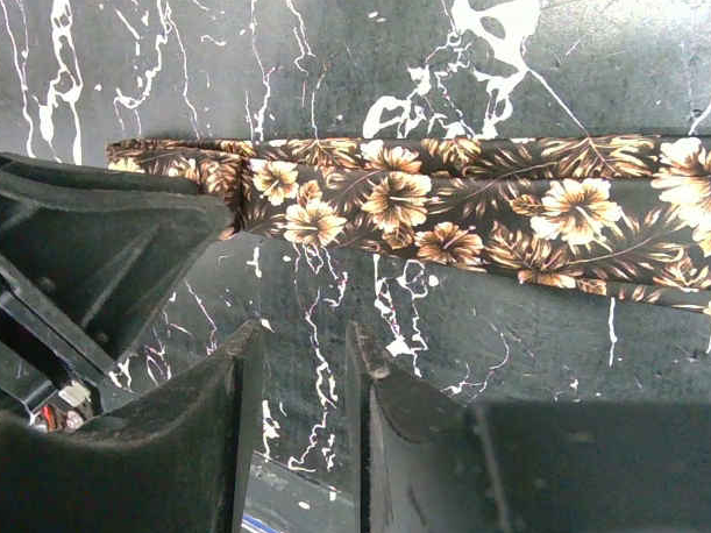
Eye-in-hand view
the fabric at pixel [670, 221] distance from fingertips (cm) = 11.4
